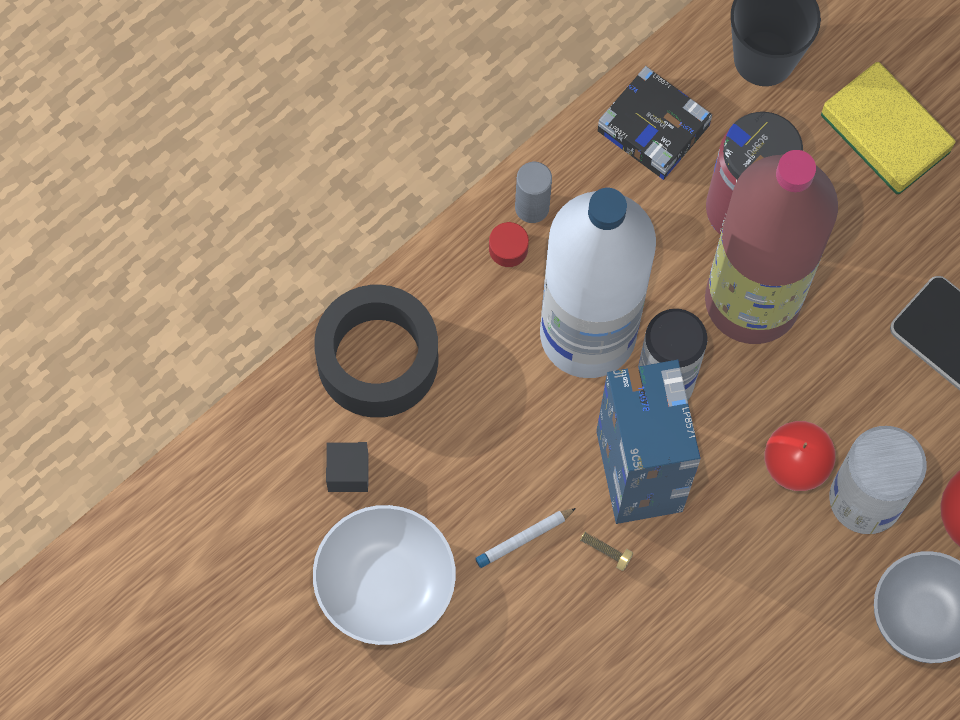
Operator: Determine the distance from point (331, 346) to the cylinder @ (533, 192). (in m) Roughly is fine.
Robot: I'd say 0.2 m.
Operator: Determine the distance from the pen @ (523, 537) to point (619, 332). (in m) Roughly is fine.
Robot: I'd say 0.2 m.
Operator: Determine the distance from the can @ (877, 479) to point (689, 141). (in m) Roughly is fine.
Robot: I'd say 0.4 m.
